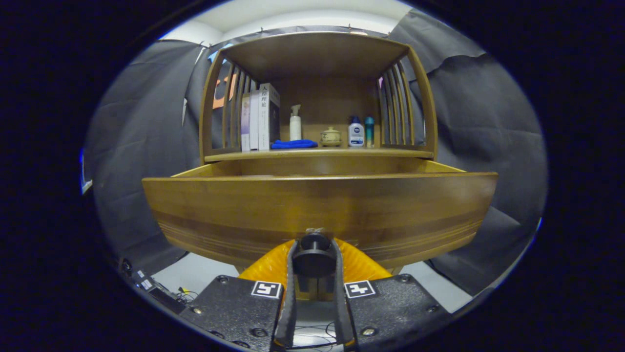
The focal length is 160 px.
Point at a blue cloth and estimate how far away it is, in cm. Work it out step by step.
Location: (302, 143)
Edges: (272, 144), (317, 143)
Apparent size = sqrt((317 - 272)^2 + (144 - 143)^2) = 45 px
Physical size ≈ 14.7 cm
Depth = focal length * physical size / apparent size = 160 * 14.7 / 45 = 52.3 cm
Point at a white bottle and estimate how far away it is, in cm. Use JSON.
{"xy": [296, 120], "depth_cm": 55.8}
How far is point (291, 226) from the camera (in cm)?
14.2
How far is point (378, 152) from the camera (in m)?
0.279
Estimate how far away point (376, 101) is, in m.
0.565
